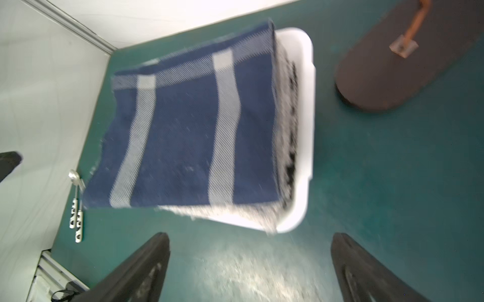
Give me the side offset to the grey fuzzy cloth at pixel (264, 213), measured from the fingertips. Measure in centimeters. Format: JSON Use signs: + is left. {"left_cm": -2.0}
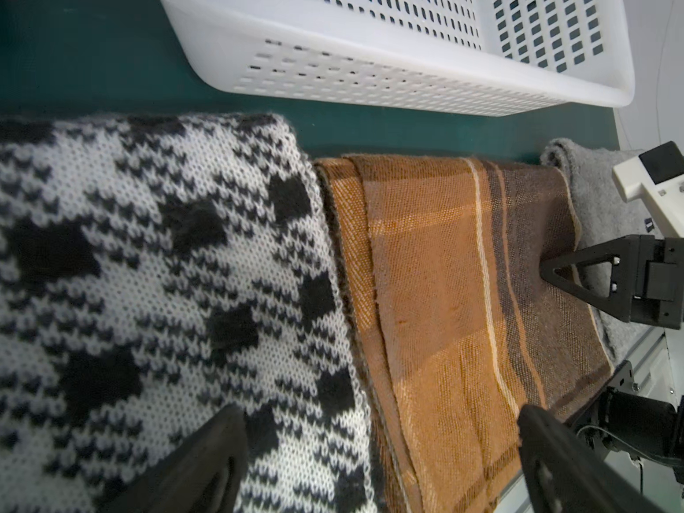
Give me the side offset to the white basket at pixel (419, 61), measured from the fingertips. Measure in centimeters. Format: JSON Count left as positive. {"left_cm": -1.2}
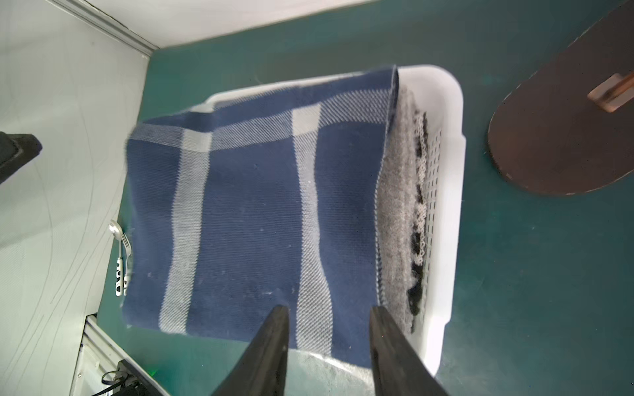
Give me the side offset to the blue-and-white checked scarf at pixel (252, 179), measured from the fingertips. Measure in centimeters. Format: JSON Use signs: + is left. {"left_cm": 7.2}
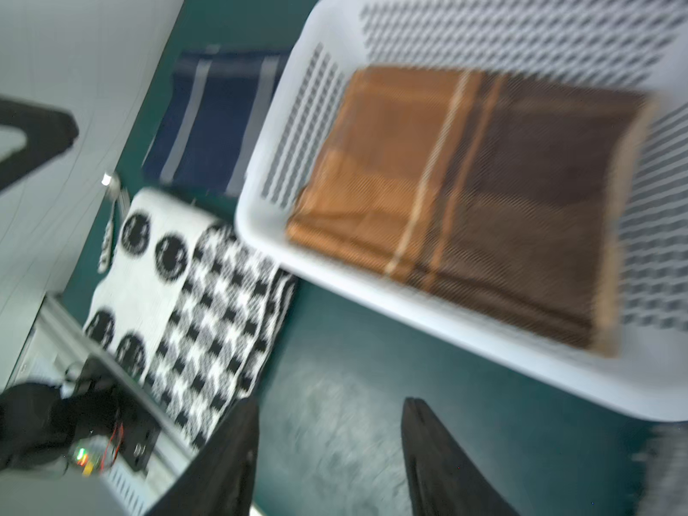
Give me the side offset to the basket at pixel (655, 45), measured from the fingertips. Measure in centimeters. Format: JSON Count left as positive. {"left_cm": -26.1}
